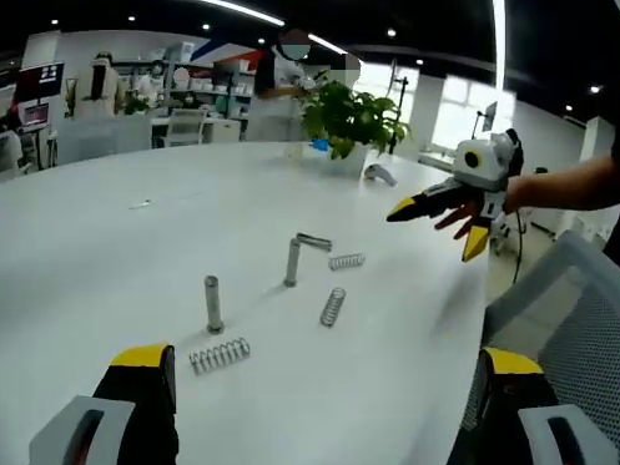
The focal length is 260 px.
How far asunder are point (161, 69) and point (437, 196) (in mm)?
5247

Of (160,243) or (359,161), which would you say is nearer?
(160,243)

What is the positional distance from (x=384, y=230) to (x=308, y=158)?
0.690 meters

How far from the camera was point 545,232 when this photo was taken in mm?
3584

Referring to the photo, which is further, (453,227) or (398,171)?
(398,171)

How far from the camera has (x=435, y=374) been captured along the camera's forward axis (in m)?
0.197

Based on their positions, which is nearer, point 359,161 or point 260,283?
point 260,283

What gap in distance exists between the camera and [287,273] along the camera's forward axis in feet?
0.984

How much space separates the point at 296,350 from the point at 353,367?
0.052 meters

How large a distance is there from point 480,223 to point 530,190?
13.2cm

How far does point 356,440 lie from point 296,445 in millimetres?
42

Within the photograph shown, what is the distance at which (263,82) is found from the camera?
1384mm

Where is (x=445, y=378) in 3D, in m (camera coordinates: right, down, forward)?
(0.122, 0.137, 0.193)

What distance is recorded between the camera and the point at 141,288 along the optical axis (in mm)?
247

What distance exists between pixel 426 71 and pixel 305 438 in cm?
587.6

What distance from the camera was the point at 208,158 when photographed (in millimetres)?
869

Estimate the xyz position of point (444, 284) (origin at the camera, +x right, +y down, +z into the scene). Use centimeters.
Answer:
(19.4, 7.7, 34.2)

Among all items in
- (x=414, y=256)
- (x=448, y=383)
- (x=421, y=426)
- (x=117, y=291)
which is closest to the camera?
(x=421, y=426)

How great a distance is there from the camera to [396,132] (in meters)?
0.916

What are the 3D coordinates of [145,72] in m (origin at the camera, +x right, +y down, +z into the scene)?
(-3.023, -2.791, 3.378)

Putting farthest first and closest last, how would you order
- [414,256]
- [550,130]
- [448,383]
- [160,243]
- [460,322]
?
[550,130]
[414,256]
[160,243]
[460,322]
[448,383]

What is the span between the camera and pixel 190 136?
104.06 inches

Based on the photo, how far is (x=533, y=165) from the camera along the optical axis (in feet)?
11.322
